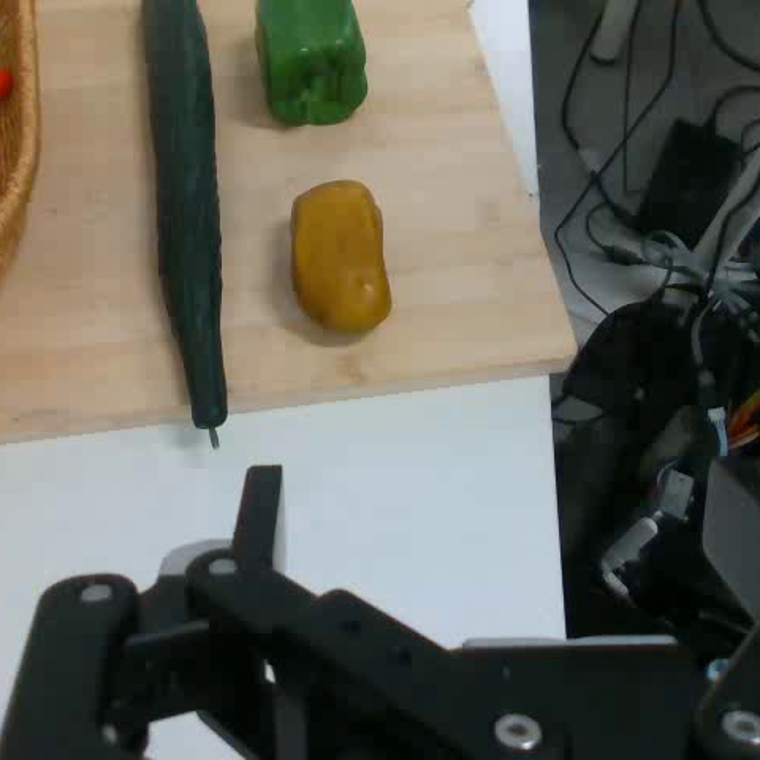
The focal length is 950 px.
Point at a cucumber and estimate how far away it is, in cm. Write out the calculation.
Pixel: (182, 110)
Opposite edges: (157, 224), (219, 220)
Span in the image = √((219 − 157)² + (224 − 220)²) = 62 px
Real span ≈ 3.6 cm
Distance = focal length × real span / span in the image = 950 × 3.6 / 62 = 55.2 cm
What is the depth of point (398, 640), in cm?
11.1
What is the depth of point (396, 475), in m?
0.521
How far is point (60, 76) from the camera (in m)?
0.631
